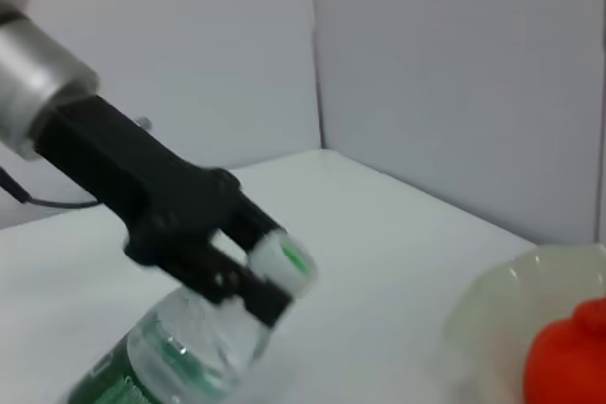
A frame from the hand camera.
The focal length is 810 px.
The vector from the fruit plate at <532, 291> to the white cap at <278, 260> has a length of 0.200 m.
The bottle at <189, 354> lies at roughly 0.403 m from the camera.
From the image, the width of the white cap at <278, 260> is estimated at 0.034 m.
The fruit plate sits 0.526 m from the camera.
